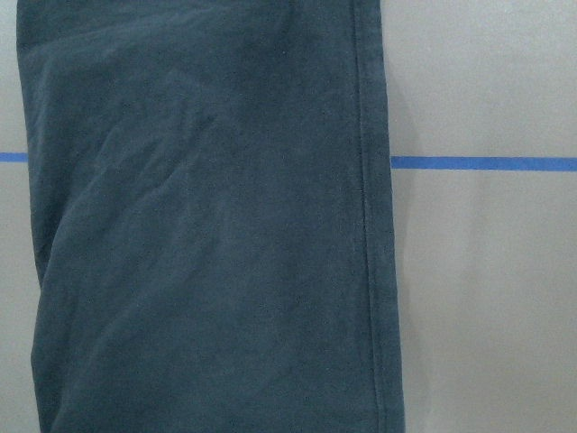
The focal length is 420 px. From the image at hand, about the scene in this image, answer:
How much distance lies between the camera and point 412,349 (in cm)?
33.0

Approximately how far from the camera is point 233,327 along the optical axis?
364mm

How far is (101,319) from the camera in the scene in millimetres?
396

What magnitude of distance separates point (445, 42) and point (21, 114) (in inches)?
16.78

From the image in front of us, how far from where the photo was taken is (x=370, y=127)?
0.327m

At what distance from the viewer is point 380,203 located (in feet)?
1.086

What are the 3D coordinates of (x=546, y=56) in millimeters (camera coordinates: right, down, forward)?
(188, -116, 303)

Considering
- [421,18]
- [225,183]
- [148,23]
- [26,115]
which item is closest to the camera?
[421,18]

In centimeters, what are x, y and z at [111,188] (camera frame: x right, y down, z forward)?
(-17.1, -2.5, 40.1)

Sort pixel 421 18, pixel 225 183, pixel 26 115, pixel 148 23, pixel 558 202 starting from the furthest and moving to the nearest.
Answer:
pixel 26 115, pixel 148 23, pixel 225 183, pixel 421 18, pixel 558 202

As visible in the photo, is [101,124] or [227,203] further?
[101,124]

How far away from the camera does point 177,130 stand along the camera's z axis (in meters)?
0.383

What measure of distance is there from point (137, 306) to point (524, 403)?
1.083 ft

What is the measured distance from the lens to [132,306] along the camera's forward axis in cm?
38.9

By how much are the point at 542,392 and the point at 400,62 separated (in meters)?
0.270

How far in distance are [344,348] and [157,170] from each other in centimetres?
23.1

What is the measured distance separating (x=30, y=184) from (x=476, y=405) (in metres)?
0.453

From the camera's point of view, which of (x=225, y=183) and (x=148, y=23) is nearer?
(x=225, y=183)

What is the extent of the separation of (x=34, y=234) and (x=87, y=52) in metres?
0.190

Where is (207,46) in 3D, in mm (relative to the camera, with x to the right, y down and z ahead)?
(-74, -152, 376)

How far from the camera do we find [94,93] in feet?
1.325

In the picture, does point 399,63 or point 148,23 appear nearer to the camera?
point 399,63

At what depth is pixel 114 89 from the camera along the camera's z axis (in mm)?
400
